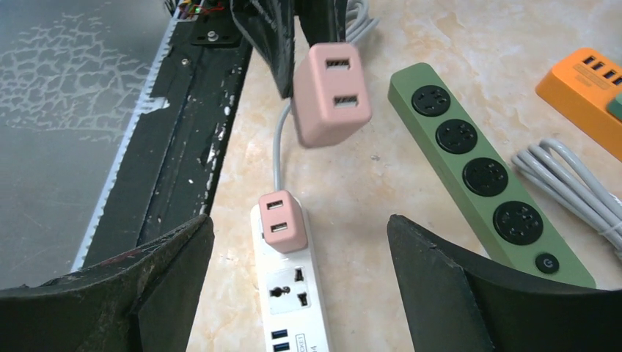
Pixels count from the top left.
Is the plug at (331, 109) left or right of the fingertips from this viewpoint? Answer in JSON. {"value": "right"}
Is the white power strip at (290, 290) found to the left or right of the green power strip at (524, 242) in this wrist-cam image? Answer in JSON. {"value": "left"}
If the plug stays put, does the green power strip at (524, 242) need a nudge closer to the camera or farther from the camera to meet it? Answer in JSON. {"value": "closer"}
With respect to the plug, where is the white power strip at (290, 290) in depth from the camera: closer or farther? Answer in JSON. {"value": "farther"}
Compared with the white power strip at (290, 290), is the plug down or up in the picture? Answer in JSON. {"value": "up"}
